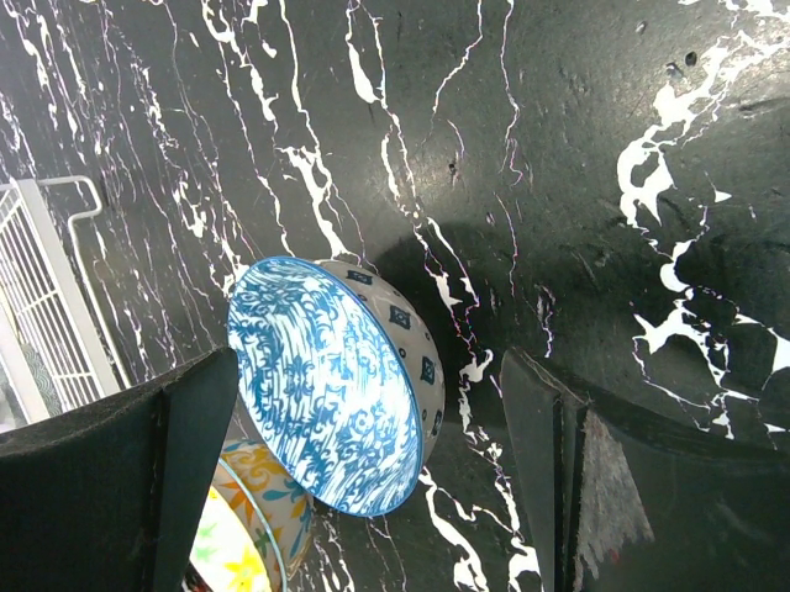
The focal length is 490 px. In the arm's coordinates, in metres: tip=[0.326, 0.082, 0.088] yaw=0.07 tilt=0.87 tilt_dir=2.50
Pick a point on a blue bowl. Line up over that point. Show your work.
Blue bowl: at (335, 384)
Where the gripper would land: (491, 295)
Offset right in the image: about -0.079 m
Offset up in the image: about -0.065 m
Image right, in the arm's axes = (cos(yaw), sin(yaw)) = (cos(0.07), sin(0.07)) = (0.998, 0.070)
Image up, in the arm's axes = (-sin(yaw), cos(yaw)) = (-0.070, 0.998)
Move = offset right * image right + offset up * image up = -0.079 * (0.998, 0.070) + (-0.065) * (-0.070, 0.998) = (-0.074, -0.070) m
Goal = tip + move = (0.326, 0.082) + (-0.074, -0.070) = (0.252, 0.012) m
Length of the move = sqrt((-0.074)^2 + (-0.070)^2) = 0.102 m
Lined up before the move (within 0.02 m)? 0.102 >= 0.02, so no
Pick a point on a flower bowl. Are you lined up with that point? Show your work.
Flower bowl: at (253, 532)
Where the gripper would land: (491, 295)
Offset right in the image: about -0.105 m
Offset up in the image: about -0.153 m
Image right, in the arm's axes = (cos(yaw), sin(yaw)) = (cos(0.07), sin(0.07)) = (0.998, 0.070)
Image up, in the arm's axes = (-sin(yaw), cos(yaw)) = (-0.070, 0.998)
Move = offset right * image right + offset up * image up = -0.105 * (0.998, 0.070) + (-0.153) * (-0.070, 0.998) = (-0.094, -0.160) m
Goal = tip + move = (0.326, 0.082) + (-0.094, -0.160) = (0.232, -0.078) m
Length of the move = sqrt((-0.094)^2 + (-0.160)^2) = 0.186 m
Lined up (within 0.02 m)? 0.186 >= 0.02, so no
